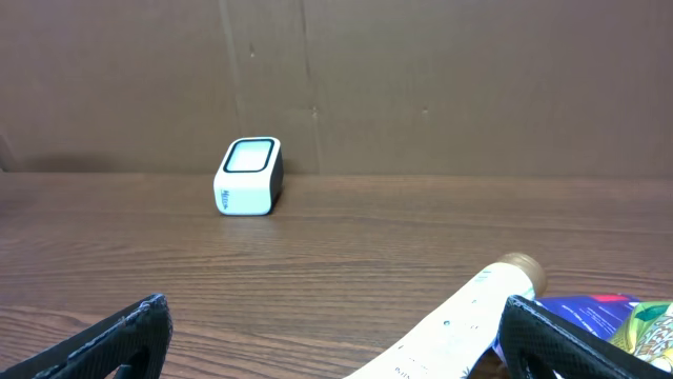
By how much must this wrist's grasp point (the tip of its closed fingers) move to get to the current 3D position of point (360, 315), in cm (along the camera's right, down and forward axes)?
(2.6, 8.9, 23.7)

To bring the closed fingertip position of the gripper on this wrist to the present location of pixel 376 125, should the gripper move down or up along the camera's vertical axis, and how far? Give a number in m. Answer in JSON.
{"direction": "up", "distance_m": 0.142}

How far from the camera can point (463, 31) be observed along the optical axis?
19.66 inches

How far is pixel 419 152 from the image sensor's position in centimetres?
59.1

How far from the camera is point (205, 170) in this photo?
27.93 inches

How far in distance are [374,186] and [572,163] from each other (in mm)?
317

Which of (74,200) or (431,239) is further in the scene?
(74,200)

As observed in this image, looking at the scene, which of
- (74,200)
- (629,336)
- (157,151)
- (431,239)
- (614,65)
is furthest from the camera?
(157,151)

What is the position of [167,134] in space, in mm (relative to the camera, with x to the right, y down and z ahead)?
(-339, -110, 694)

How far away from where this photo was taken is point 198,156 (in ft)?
2.30

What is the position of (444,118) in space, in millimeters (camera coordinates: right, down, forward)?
(182, -114, 558)

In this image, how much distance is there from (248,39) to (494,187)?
476 millimetres

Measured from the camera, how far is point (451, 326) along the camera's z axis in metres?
0.27

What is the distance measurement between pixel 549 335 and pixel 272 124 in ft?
1.97

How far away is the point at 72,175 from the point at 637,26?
3.473 ft

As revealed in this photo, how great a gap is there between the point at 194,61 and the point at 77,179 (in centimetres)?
38.5

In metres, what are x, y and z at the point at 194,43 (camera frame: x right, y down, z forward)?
(-0.247, -0.256, 0.601)

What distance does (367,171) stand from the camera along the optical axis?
62.8 centimetres

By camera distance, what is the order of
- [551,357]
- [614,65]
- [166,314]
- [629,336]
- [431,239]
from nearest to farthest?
[551,357], [166,314], [629,336], [431,239], [614,65]

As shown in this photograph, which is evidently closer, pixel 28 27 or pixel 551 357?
pixel 551 357

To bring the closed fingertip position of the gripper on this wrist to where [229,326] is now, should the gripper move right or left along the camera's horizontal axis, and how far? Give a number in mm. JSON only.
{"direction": "left", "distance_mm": 101}

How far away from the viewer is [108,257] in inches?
17.89

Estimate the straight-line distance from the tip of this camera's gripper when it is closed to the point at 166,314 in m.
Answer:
0.05

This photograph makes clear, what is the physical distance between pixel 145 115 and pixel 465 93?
23.94 inches

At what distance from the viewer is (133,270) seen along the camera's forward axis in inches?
16.77

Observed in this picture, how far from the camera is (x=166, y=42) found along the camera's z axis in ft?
2.01

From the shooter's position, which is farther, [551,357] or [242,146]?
[242,146]
